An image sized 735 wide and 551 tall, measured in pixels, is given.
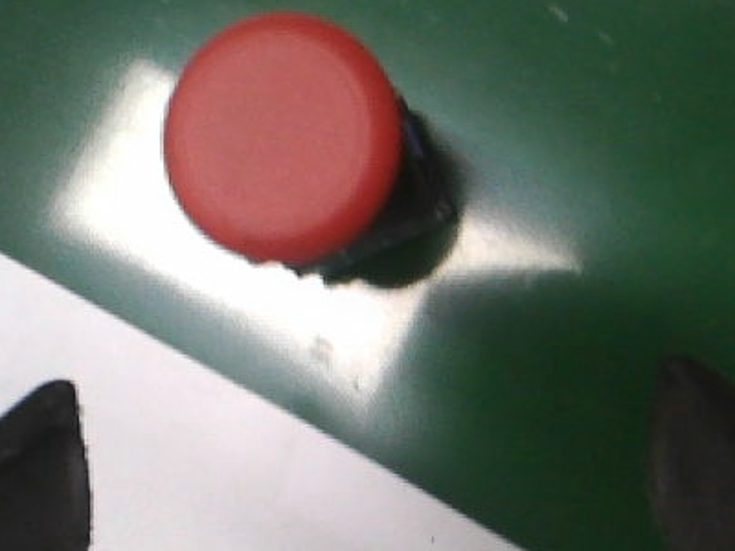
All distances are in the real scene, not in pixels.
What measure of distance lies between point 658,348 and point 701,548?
95mm

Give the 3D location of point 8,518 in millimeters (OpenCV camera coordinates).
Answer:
(-36, 24, 94)

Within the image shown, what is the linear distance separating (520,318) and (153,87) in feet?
0.340

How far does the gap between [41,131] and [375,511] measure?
143mm

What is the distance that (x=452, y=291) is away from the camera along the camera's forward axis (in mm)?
204

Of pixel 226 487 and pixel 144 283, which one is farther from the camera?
pixel 226 487

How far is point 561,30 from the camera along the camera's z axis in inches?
7.85

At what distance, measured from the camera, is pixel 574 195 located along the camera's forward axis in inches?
7.83

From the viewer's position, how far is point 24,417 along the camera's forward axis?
0.338 feet

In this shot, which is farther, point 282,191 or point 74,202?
point 74,202

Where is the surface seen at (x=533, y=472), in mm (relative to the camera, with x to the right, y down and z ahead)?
(36, 42, 200)

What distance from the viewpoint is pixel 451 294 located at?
8.02 inches

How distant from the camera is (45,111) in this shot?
22.1cm

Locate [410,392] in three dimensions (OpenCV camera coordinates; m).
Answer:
(0.010, 0.026, 0.205)

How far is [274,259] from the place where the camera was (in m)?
0.130

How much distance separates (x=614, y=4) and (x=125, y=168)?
0.396ft

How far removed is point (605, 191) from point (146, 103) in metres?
0.111

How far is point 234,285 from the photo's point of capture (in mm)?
213

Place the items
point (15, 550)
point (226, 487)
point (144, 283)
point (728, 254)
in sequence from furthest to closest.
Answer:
point (226, 487) > point (144, 283) > point (728, 254) > point (15, 550)

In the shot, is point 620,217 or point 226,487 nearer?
point 620,217

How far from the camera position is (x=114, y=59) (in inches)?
8.58

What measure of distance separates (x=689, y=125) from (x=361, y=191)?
0.101 m

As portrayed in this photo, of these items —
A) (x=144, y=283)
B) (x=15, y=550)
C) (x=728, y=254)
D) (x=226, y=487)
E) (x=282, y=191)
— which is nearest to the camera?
(x=15, y=550)
